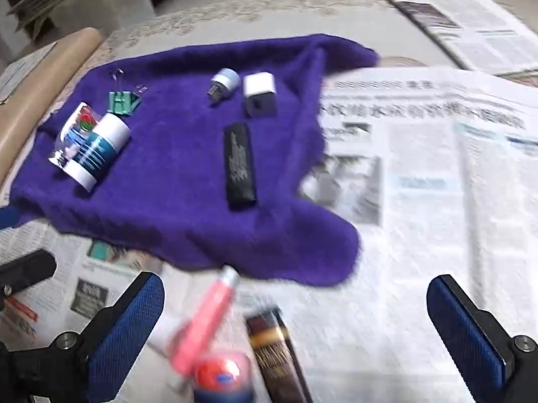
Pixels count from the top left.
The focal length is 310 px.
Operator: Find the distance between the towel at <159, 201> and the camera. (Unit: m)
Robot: Maybe 0.230 m.
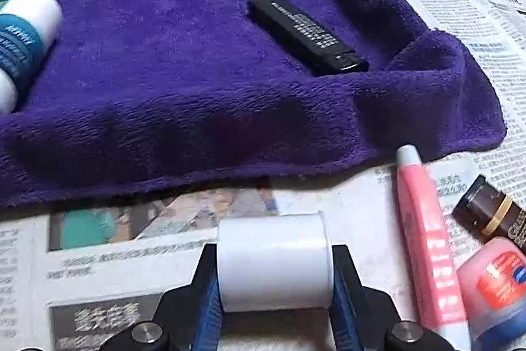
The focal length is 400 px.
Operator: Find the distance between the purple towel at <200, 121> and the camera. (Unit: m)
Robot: Maybe 0.128 m.
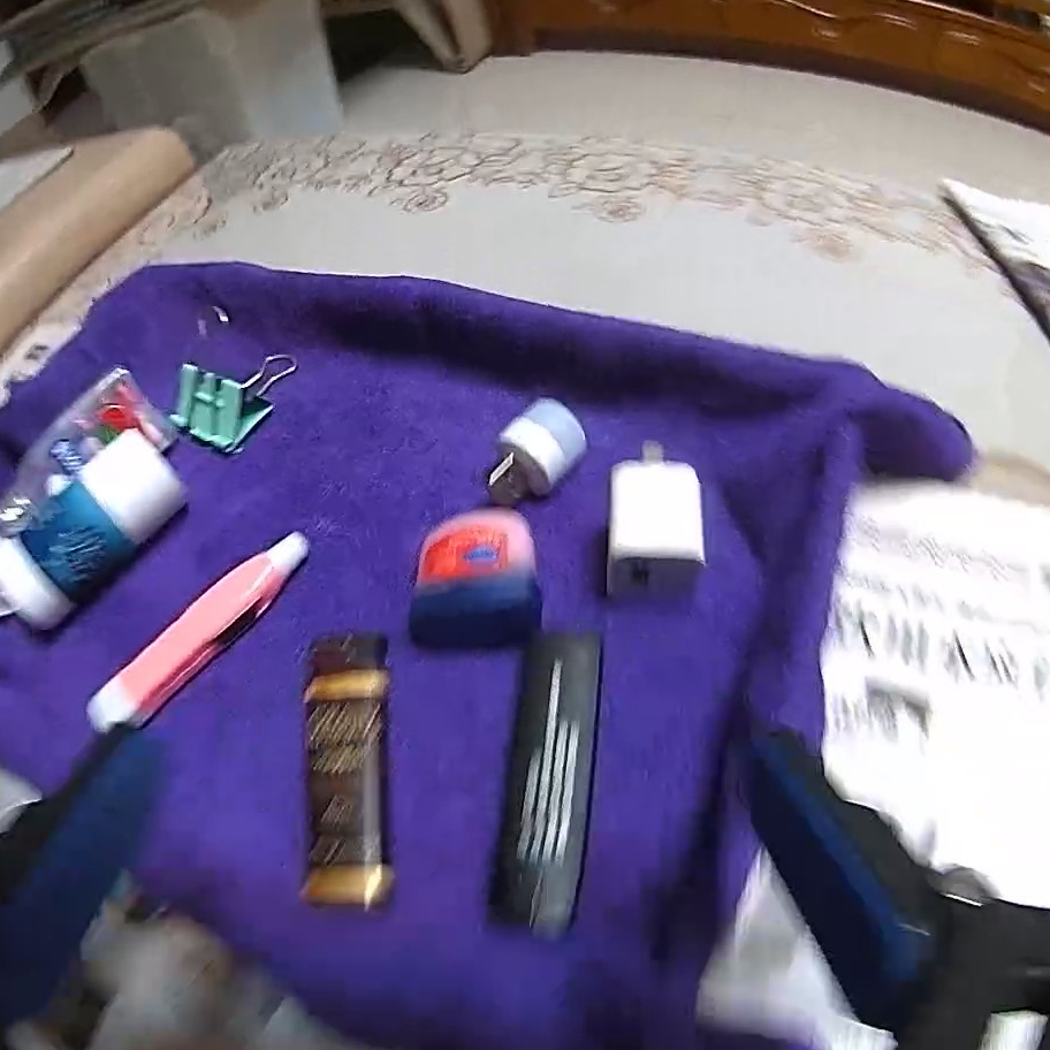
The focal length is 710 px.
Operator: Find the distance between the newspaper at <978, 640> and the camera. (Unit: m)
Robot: Maybe 0.166 m.
